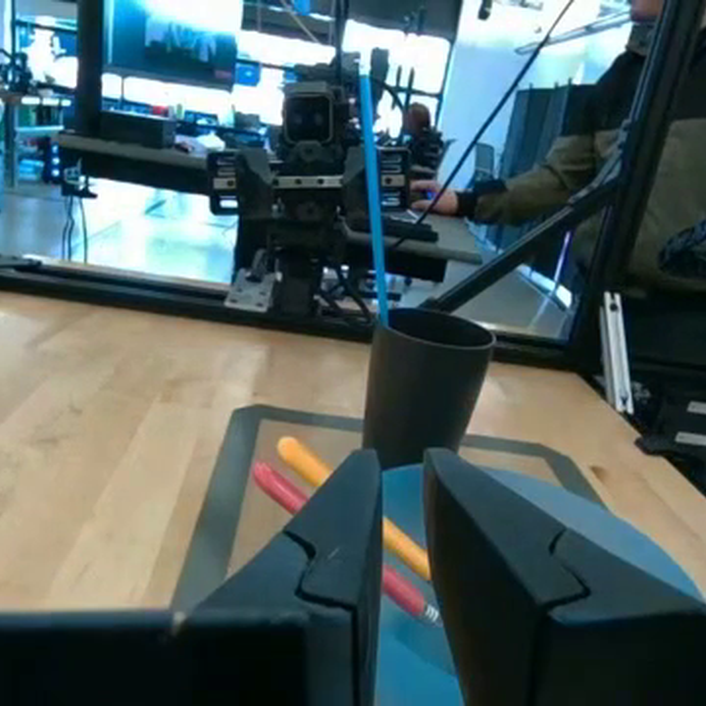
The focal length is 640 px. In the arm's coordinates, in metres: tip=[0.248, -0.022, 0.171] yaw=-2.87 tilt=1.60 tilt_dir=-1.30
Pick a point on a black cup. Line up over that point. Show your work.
Black cup: pixel (426, 395)
Spot straight below the gripper: below the picture
Error right in the picture ≈ 0.056 m
Error up in the picture ≈ 0.261 m
Picture right, in the arm's axes = (cos(yaw), sin(yaw)) = (cos(-2.87), sin(-2.87)) = (-0.963, -0.268)
Picture up, in the arm's axes = (-sin(yaw), cos(yaw)) = (0.268, -0.963)
Move = error right * picture right + error up * picture up = 0.056 * (-0.963, -0.268) + 0.261 * (0.268, -0.963) = (0.016, -0.266) m
Goal = tip + move = (0.248, -0.022) + (0.016, -0.266) = (0.264, -0.288) m
Length of the move = sqrt(0.016^2 + (-0.266)^2) = 0.266 m
Lined up to begin with (within 0.02 m)? 0.266 >= 0.02, so no
